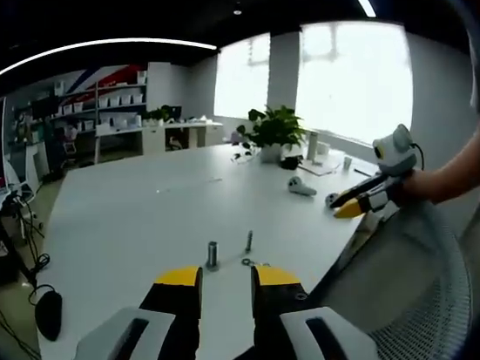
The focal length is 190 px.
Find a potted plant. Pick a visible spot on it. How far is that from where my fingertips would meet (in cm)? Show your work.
Where the fingertips would meet: pixel (220, 257), depth ≈ 12.4 cm
Potted plant: pixel (276, 127), depth ≈ 102.2 cm
Ahead = object depth - fingertip depth = 102.2 - 12.4 = 89.8 cm
Right of the fingertips ≈ 31.1 cm
Down from the fingertips ≈ -39.5 cm
Distance = √(ahead² + right² + down²) = √(89.8² + 31.1² + (-39.5)²) = 102.9 cm
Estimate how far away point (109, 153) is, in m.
3.69
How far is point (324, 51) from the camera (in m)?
1.97
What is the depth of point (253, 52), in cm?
307.6
